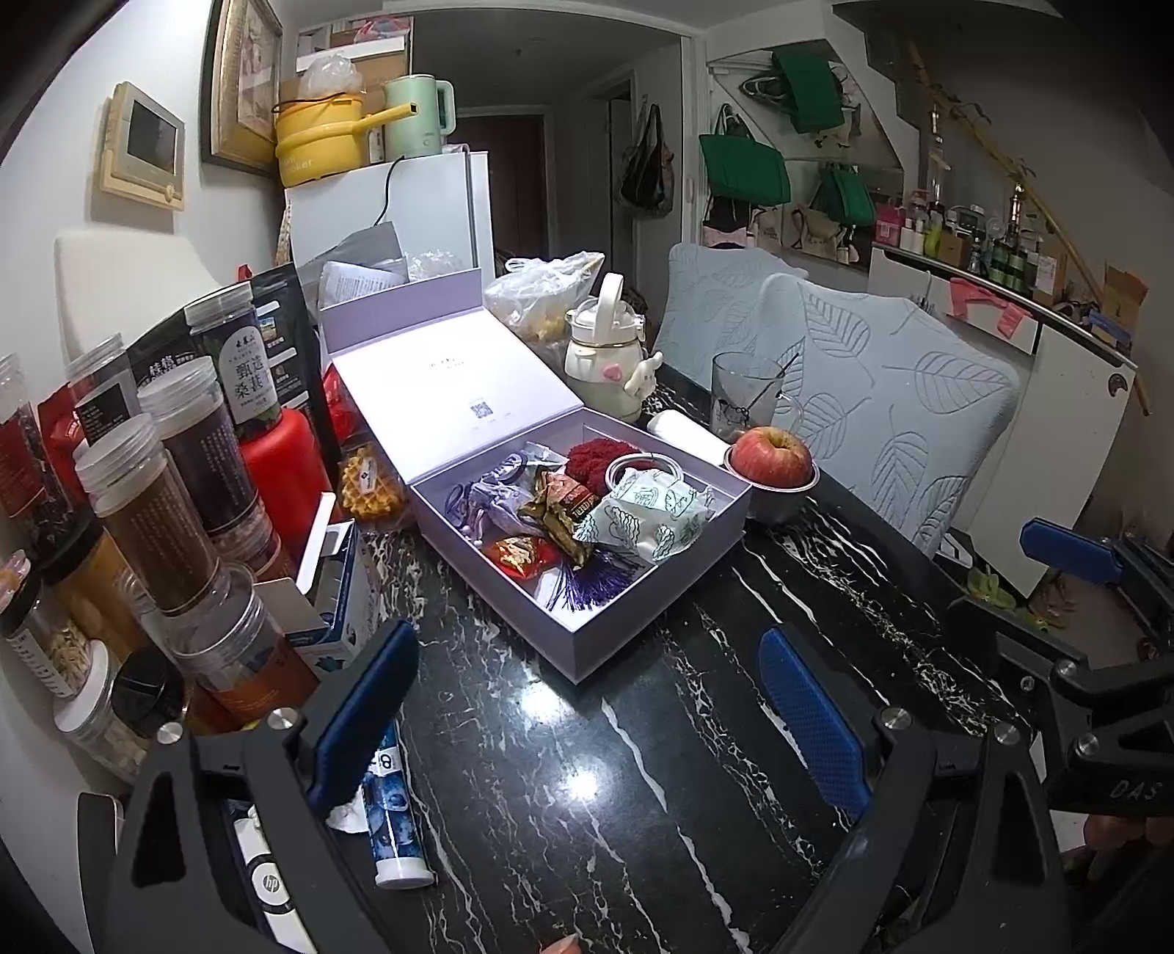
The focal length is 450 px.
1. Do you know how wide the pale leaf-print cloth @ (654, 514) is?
approx. 78 millimetres
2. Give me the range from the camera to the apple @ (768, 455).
approx. 379 millimetres
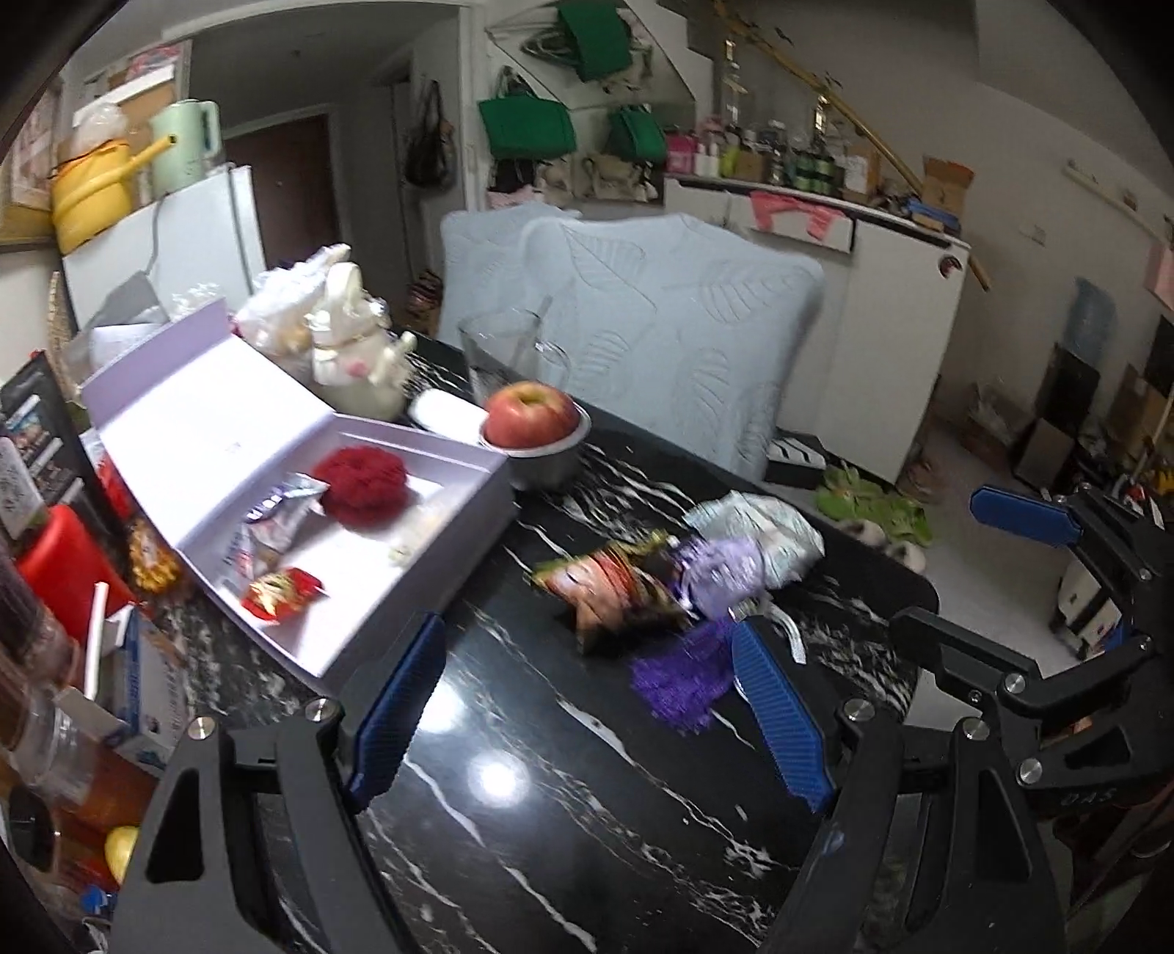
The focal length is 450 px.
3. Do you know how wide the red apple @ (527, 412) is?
approx. 75 millimetres
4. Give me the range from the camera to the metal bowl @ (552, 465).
approx. 370 millimetres
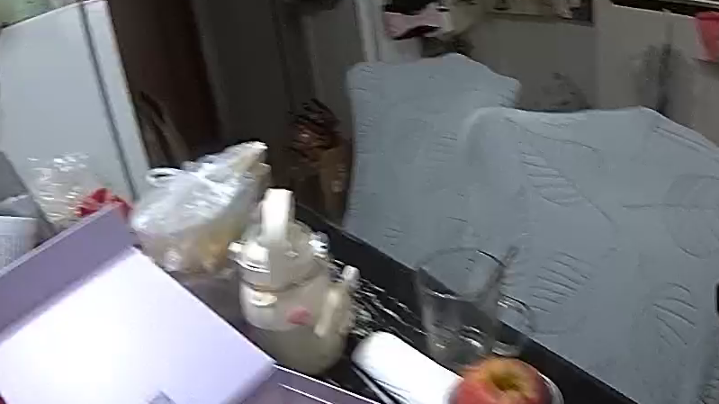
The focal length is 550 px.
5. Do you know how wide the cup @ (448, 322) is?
approx. 73 millimetres
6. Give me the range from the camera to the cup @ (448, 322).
approx. 512 millimetres
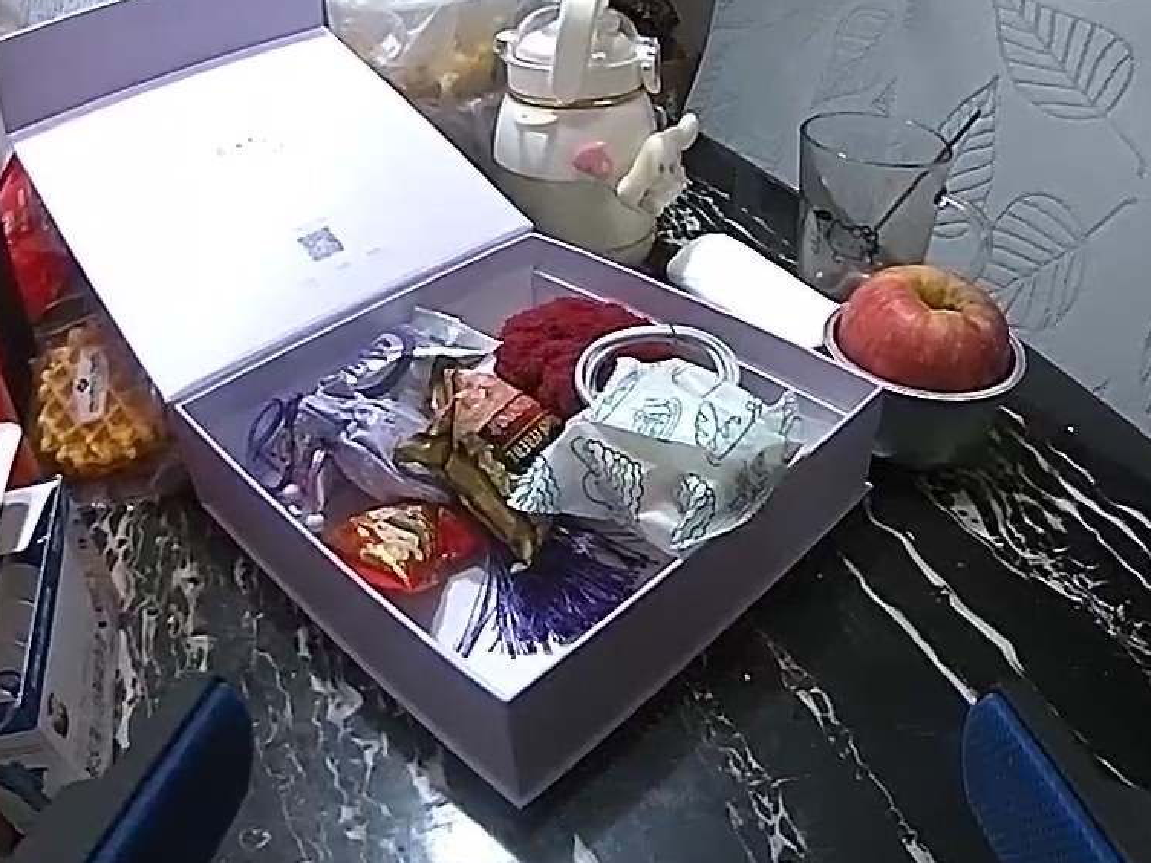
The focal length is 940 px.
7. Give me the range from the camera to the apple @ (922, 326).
approx. 388 millimetres
